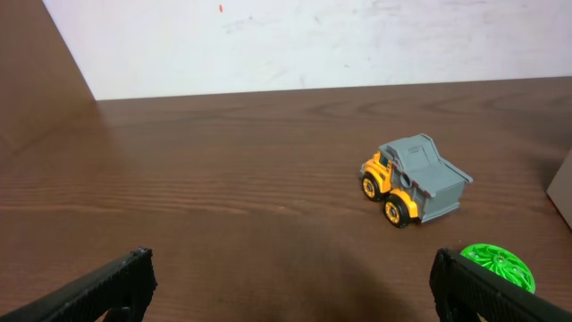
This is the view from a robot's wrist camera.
Based on the image, should the gripper go right or left to steer clear of the truck? Left.
In this photo, is the gripper on the left or the right side of the green disc? Left.
On screen, must the truck move down or up to reach the green disc? Down.
Would a 4 inches forward shift leave the gripper's fingertips beyond the truck? Answer yes or no. No.
